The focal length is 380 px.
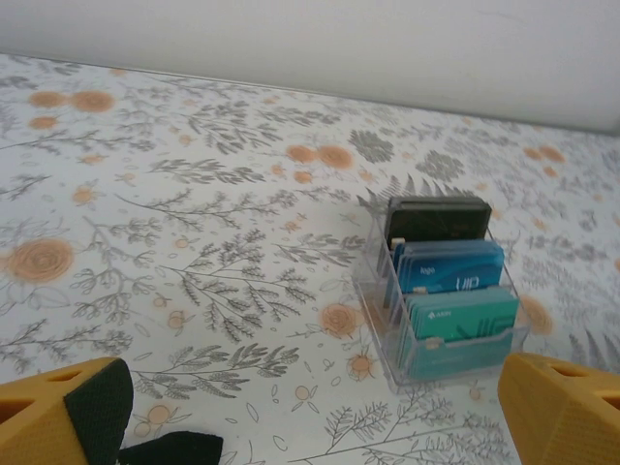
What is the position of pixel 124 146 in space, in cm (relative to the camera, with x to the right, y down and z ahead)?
(-17.5, -8.3, 36.5)

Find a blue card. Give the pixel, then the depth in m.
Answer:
(450, 268), 0.281 m

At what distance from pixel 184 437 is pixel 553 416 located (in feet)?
0.648

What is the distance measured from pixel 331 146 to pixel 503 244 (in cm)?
21.6

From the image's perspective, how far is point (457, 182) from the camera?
458 millimetres

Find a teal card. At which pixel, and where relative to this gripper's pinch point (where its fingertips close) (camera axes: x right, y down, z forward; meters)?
(460,320), offset (0.108, 0.027, 0.176)

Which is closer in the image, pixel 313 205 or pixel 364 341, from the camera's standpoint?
pixel 364 341

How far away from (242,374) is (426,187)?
11.66 inches

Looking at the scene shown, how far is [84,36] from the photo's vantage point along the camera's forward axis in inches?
18.58

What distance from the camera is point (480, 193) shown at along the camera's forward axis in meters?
0.455

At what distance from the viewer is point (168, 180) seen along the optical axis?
1.151 ft

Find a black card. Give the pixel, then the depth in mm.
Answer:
(438, 218), 291 mm

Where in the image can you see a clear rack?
(373,291)

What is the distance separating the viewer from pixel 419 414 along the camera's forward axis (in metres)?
0.265

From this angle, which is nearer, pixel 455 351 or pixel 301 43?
pixel 455 351

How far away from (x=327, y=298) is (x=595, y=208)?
1.365ft

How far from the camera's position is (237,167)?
0.383 m

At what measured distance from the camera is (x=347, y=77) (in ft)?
1.874

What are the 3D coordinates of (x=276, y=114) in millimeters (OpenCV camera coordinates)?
(-35, -142, 460)

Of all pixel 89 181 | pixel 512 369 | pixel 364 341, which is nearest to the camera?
pixel 512 369

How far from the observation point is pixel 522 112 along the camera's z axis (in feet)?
2.233
